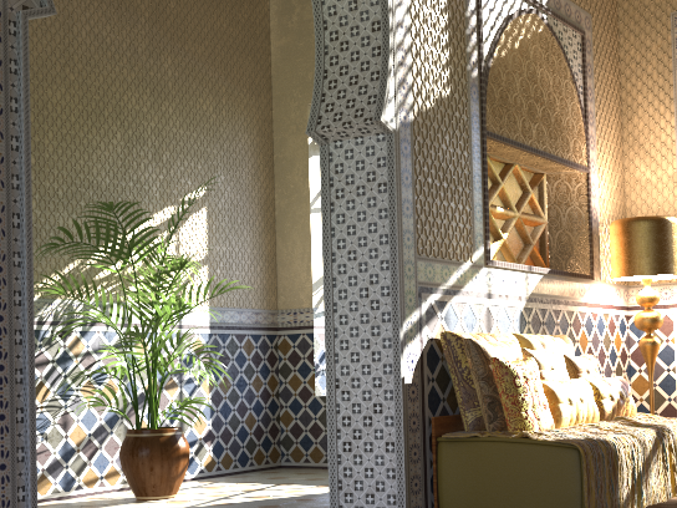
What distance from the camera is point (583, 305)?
445 inches

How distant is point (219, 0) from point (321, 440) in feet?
19.6

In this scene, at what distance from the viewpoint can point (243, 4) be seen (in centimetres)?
1532

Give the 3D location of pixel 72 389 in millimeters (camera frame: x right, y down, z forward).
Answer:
(-2925, 1495, 12255)

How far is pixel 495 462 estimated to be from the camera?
815 centimetres

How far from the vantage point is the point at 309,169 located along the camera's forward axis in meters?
15.2

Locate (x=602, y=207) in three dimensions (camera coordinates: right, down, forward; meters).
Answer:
(2.89, -0.51, 11.97)

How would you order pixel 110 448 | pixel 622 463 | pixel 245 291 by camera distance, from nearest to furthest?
pixel 622 463 < pixel 110 448 < pixel 245 291

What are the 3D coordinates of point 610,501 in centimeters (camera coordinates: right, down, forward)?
(202, 184, 801)

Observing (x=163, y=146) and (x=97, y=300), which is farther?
(x=163, y=146)

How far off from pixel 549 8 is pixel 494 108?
1824 mm

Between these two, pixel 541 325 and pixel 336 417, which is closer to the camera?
pixel 336 417

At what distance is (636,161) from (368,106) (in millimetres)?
5146

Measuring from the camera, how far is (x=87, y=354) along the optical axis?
12475 millimetres

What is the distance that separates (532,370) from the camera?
8.60 m

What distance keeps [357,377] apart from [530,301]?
2.50m

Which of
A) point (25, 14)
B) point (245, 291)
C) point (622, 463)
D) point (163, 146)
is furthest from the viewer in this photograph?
point (245, 291)

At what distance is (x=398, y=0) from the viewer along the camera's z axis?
8715mm

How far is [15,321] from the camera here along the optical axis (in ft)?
17.9

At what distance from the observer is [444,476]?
840 centimetres

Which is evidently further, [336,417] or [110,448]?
[110,448]

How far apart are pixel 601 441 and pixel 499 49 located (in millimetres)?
3863

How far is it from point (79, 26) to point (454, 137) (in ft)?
18.1
